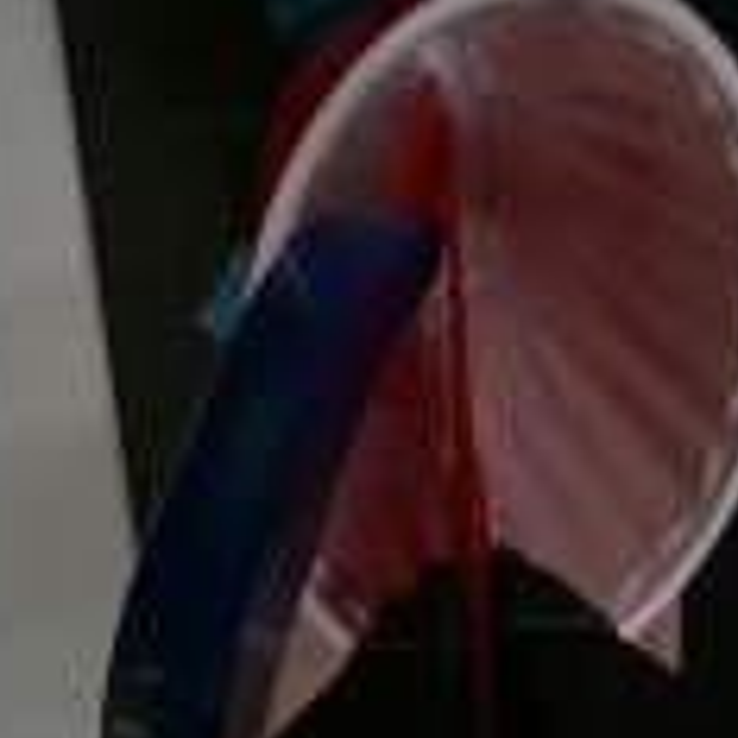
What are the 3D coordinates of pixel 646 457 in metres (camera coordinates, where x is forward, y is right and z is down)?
(0.222, 0.063, 0.015)

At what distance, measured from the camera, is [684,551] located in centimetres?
20.7

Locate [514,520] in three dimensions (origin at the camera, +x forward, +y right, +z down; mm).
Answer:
(233, 35, 27)

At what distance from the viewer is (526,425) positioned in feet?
0.820

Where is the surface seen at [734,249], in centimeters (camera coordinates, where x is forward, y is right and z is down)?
(20.2, 7.5, -1.8)

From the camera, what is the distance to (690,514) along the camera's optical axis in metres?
0.210

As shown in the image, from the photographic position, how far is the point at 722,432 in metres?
0.207

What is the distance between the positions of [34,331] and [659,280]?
0.163 metres

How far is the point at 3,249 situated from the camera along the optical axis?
0.265 meters

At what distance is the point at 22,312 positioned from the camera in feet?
0.886

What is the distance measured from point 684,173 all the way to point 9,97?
16.4 cm

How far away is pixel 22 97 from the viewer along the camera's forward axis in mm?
257

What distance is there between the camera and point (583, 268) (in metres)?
0.247

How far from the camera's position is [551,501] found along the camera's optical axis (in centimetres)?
23.4
